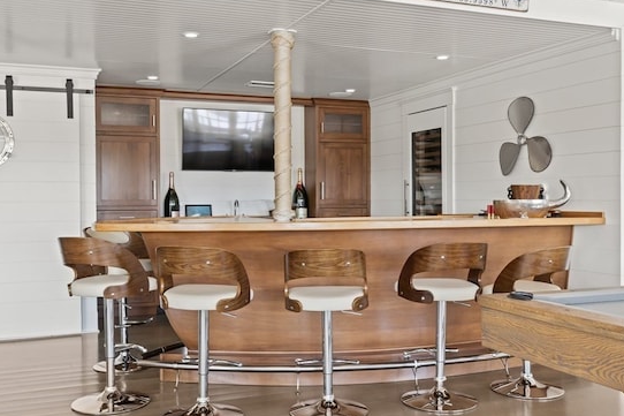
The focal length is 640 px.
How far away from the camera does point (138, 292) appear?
3.72m

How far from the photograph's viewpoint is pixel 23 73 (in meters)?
5.70

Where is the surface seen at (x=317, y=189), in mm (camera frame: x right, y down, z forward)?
(61, -217, 7511)

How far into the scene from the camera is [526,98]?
529 cm

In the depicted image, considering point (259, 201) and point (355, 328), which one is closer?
point (355, 328)

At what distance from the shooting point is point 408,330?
14.2 feet

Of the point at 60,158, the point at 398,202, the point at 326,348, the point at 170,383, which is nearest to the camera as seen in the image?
the point at 326,348

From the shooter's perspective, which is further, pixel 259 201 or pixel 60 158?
pixel 259 201

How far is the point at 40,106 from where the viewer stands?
579 centimetres

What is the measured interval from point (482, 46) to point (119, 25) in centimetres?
273

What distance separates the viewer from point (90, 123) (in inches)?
238

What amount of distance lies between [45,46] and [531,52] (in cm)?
387

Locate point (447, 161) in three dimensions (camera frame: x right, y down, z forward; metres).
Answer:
(1.33, -0.45, 6.30)

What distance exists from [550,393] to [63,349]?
12.2ft

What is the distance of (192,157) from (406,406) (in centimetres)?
429

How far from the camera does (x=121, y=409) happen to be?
11.9 ft

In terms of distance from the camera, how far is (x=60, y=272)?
5826mm

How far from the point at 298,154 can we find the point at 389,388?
167 inches

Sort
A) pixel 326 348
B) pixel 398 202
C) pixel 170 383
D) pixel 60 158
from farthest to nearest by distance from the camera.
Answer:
pixel 398 202, pixel 60 158, pixel 170 383, pixel 326 348

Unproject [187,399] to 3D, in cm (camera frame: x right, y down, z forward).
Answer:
(-75, 115, 385)

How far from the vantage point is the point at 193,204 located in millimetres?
7303

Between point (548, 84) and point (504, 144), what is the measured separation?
64 centimetres
